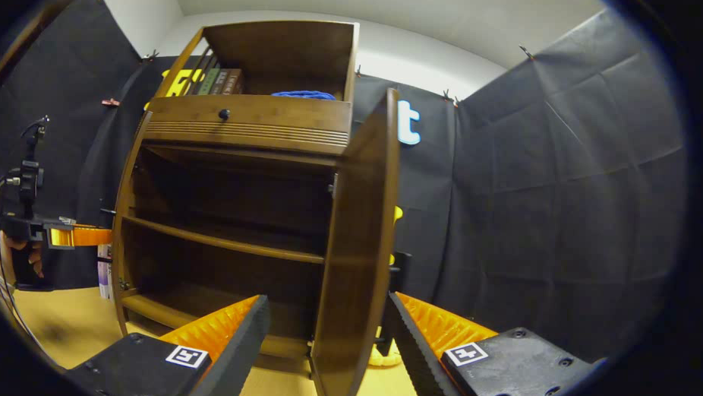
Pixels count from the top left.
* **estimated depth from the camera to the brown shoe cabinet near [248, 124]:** 487 millimeters
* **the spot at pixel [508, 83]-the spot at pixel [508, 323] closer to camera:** The spot at pixel [508, 323]
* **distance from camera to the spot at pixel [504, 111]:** 907 millimeters
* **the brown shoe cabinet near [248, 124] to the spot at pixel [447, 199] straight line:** 1030 millimeters
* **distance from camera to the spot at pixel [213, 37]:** 637 millimeters
